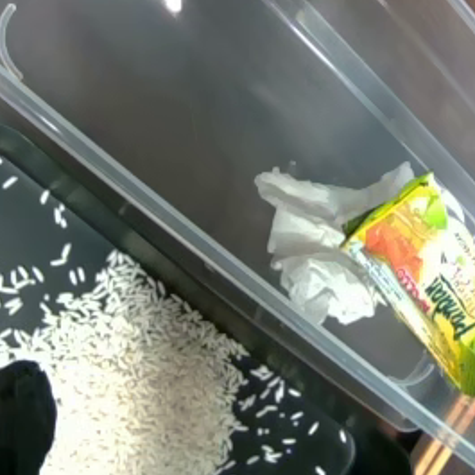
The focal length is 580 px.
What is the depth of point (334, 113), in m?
0.31
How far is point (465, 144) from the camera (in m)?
0.33
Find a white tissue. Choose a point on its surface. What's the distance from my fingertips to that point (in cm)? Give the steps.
Where the fingertips would meet: pixel (303, 390), depth ≈ 9.5 cm
White tissue: pixel (330, 291), depth ≈ 26.5 cm
Ahead = object depth − fingertip depth = 26.5 − 9.5 = 17.0 cm
Right of the fingertips ≈ 1.1 cm
Down from the fingertips ≈ 1.5 cm
Straight-line distance = √(ahead² + right² + down²) = √(17.0² + 1.1² + 1.5²) = 17.1 cm
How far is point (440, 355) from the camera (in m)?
0.30
